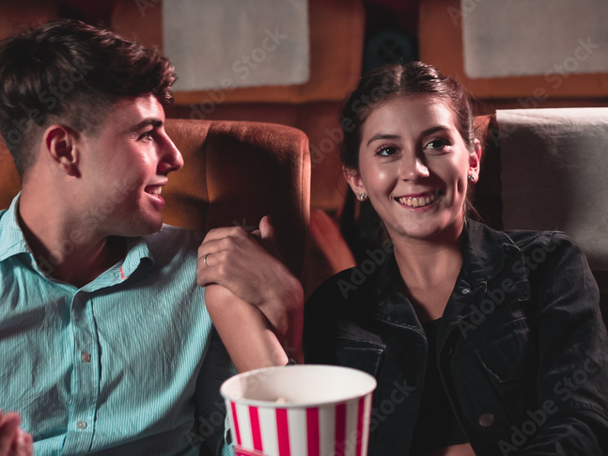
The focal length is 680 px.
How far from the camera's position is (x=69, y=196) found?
43.2 inches

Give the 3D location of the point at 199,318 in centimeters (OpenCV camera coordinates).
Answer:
(-17, 15, 112)

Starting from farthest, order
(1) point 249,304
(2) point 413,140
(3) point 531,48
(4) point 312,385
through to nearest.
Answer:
1. (3) point 531,48
2. (2) point 413,140
3. (1) point 249,304
4. (4) point 312,385

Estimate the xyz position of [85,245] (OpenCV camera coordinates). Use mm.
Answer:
(-363, 30, 1124)

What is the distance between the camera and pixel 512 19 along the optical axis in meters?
2.18

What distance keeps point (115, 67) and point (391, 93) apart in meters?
0.49

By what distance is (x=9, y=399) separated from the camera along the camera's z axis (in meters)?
0.99

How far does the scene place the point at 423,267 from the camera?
4.13 ft

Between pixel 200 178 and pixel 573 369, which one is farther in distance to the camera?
pixel 200 178

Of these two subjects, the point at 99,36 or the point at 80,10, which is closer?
the point at 99,36

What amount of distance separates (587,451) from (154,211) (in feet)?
2.41

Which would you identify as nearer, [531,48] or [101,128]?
[101,128]

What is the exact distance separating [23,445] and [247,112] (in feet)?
5.47

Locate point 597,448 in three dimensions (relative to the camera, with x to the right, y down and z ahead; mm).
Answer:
(412, 309, 976)

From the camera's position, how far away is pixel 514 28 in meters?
2.17

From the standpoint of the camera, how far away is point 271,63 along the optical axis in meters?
2.21

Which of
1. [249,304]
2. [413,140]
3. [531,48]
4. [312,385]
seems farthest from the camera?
[531,48]

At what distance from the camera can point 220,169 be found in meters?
1.34

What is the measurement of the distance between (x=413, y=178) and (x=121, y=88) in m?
0.50

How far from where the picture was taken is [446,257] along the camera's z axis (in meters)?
1.25

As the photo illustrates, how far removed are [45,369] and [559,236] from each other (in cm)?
88

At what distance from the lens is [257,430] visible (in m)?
0.62

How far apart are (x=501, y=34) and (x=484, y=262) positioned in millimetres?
1231
